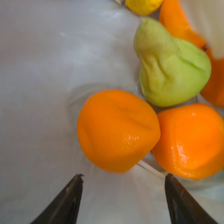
Question: Give me the range from the camera to the plastic bag seen at (7, 97). Tell me briefly.
Answer: I'd estimate 16.8 cm.

Question: Relative to the camera, is point (193, 118) nearer than point (157, 169)?
Answer: Yep.

Question: Range to the pale green pear-shaped fruit seen at (168, 65)? Tell me briefly.
Answer: Depth: 10.9 cm.

Question: the camera and point (220, 124) more than 6 cm apart?
Answer: Yep.

